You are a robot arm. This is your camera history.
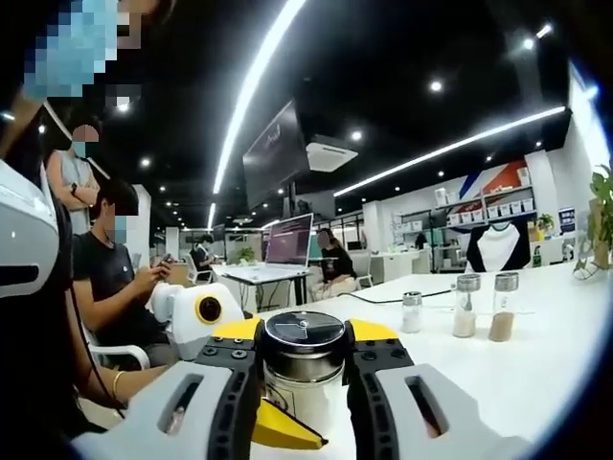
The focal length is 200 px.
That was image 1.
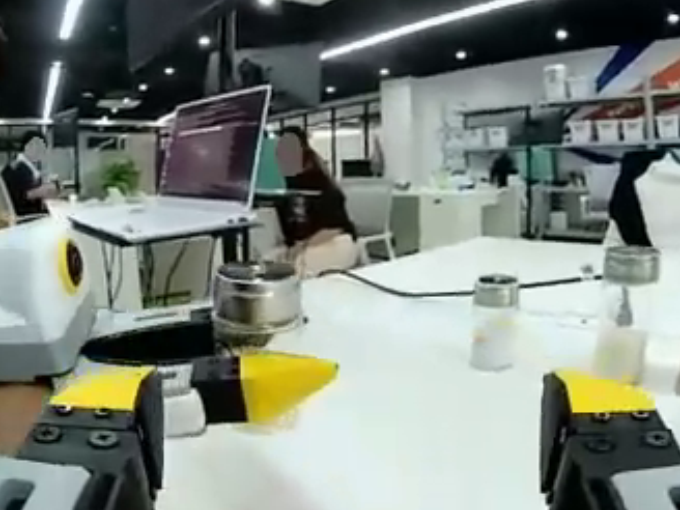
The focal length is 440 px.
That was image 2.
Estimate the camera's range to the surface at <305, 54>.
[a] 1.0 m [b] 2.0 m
b
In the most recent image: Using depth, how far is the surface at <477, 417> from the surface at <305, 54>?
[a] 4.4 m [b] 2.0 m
b
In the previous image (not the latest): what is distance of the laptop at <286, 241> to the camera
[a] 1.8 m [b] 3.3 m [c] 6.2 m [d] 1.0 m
d
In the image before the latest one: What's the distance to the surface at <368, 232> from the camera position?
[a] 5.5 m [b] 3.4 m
a
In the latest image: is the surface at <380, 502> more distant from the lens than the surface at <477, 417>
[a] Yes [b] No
b
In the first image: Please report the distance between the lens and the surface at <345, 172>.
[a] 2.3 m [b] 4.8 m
b
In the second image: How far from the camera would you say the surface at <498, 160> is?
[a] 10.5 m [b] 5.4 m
b
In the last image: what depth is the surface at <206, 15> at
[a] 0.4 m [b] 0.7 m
b
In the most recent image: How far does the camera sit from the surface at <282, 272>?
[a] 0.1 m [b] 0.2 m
b
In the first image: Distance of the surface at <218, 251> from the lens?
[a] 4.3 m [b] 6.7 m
a
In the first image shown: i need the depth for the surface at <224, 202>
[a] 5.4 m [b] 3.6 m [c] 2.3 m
a
